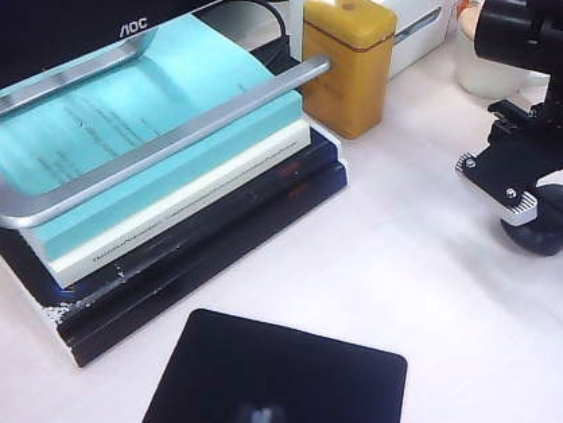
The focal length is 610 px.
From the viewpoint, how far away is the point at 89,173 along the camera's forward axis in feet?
1.558

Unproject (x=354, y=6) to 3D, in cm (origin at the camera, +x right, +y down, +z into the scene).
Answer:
(7.2, -20.1, 58.5)

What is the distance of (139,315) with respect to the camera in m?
0.497

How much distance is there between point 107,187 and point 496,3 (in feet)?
1.086

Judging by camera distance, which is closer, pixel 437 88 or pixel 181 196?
pixel 181 196

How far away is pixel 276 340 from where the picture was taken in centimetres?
49.7

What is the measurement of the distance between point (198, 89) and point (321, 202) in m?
0.158

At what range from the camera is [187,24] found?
615 mm

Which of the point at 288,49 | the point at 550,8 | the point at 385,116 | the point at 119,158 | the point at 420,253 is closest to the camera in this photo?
the point at 550,8

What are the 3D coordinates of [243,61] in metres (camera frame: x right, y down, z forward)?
(-0.036, -0.143, 0.575)

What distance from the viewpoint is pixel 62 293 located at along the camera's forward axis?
0.471 meters

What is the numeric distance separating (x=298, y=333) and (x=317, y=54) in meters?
0.279

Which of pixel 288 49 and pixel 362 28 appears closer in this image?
pixel 362 28

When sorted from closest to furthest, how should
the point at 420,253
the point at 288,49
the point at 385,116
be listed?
the point at 420,253
the point at 385,116
the point at 288,49

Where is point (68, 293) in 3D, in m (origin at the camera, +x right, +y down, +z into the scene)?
(-0.157, 0.060, 0.471)

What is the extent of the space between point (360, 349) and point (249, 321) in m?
0.092

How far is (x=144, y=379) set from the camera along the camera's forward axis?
1.572 feet

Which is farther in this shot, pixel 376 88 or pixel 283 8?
pixel 283 8

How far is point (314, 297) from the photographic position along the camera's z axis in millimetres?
525

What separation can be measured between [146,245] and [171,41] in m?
0.216

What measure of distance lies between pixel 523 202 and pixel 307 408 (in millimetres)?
228

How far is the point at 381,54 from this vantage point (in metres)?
0.590

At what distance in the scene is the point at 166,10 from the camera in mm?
465
